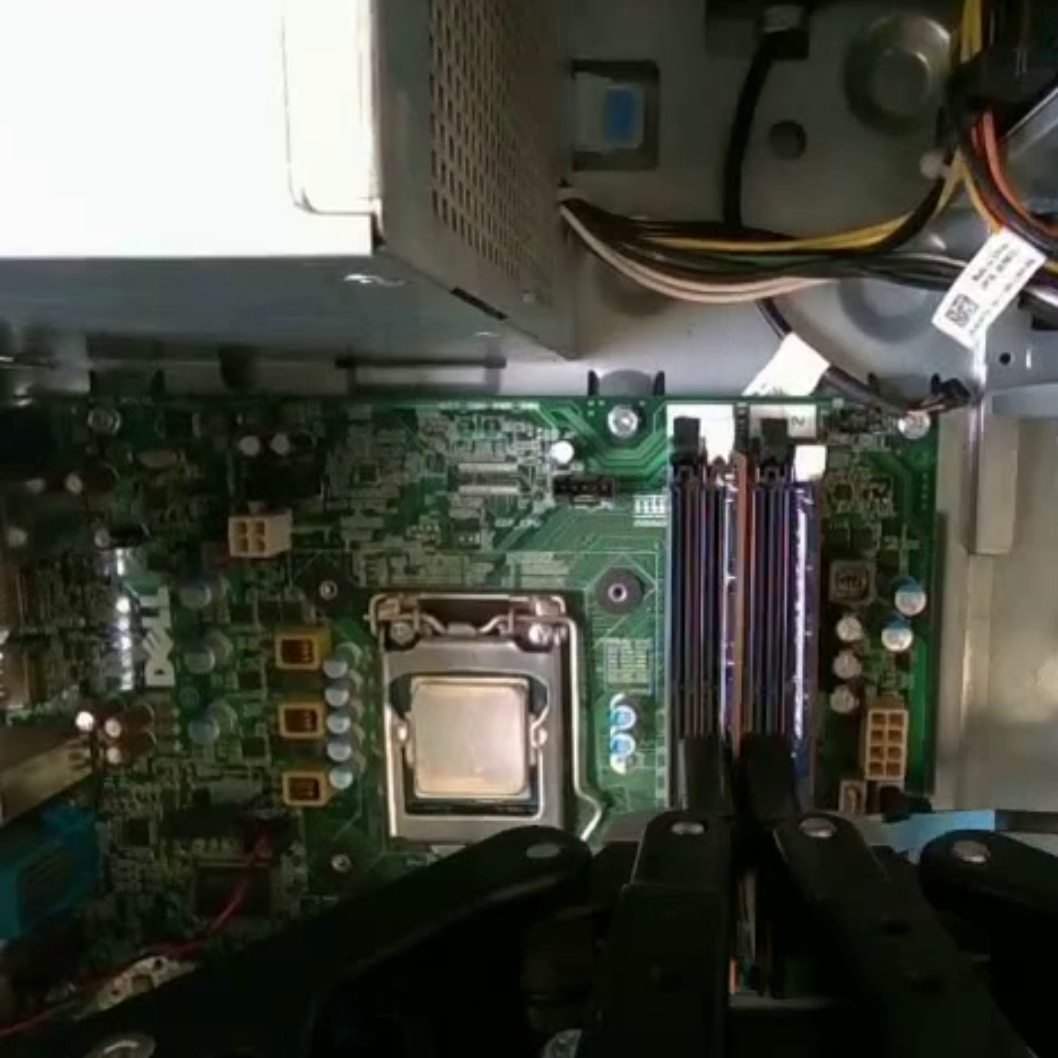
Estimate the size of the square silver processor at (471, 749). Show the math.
Actual span ≈ 3.3 cm
Edge pixels: (471, 677), (471, 799)
Span in pixels = 799 - 677 = 122 px
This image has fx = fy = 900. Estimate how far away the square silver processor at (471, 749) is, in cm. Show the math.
Depth = focal length × actual span / span in pixels = 900 × 3.3 / 122 = 24.3 cm
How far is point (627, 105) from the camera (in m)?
0.223
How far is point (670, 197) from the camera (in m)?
0.225
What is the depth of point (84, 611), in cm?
23.3
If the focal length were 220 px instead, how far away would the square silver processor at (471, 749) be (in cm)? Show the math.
Depth = focal length × actual span / span in pixels = 220 × 3.3 / 122 = 6.0 cm
